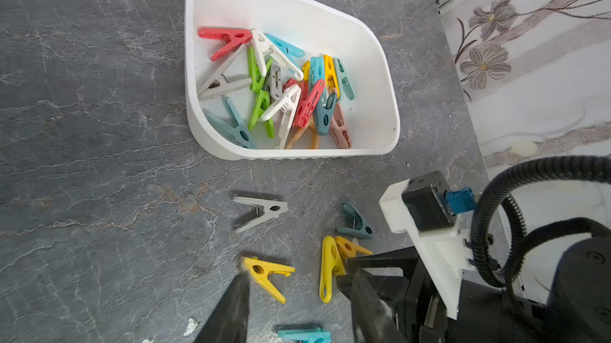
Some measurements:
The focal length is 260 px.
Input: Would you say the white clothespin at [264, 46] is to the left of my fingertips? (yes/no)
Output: Yes.
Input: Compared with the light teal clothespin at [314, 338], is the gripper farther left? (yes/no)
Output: Yes.
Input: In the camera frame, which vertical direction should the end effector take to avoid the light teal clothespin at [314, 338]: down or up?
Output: Up.
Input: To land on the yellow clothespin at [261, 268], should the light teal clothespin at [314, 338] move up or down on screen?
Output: Up.
